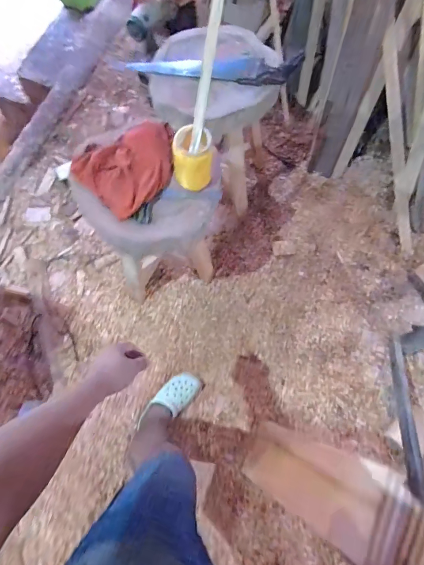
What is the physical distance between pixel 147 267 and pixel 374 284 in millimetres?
955

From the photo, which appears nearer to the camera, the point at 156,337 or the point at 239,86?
the point at 239,86

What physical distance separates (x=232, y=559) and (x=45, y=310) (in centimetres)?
111.0

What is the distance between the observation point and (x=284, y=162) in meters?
1.632

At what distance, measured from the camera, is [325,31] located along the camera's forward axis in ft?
4.975

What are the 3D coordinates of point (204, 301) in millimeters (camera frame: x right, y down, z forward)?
(-32, 79, 1409)

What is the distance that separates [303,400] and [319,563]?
1.701 feet

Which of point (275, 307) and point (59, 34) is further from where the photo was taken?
point (59, 34)

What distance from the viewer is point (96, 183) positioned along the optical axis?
904mm

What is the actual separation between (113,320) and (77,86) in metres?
1.242

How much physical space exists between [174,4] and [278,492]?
2040 mm

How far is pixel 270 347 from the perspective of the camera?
4.495 ft

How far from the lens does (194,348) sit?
135.0 cm

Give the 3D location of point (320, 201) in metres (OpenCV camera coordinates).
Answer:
(0.506, -0.377, 1.597)

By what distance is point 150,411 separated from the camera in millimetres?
1220

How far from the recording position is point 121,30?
1.938 metres

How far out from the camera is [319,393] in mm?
1305

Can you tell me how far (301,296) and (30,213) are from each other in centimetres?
127.7

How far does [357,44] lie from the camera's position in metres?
1.340

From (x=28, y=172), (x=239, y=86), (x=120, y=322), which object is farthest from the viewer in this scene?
(x=28, y=172)

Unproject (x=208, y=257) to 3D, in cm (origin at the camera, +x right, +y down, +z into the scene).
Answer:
(-1.6, -10.5, 145.0)

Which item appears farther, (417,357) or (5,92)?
(5,92)

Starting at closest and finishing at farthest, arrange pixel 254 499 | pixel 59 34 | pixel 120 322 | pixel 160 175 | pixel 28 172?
pixel 160 175
pixel 254 499
pixel 120 322
pixel 28 172
pixel 59 34
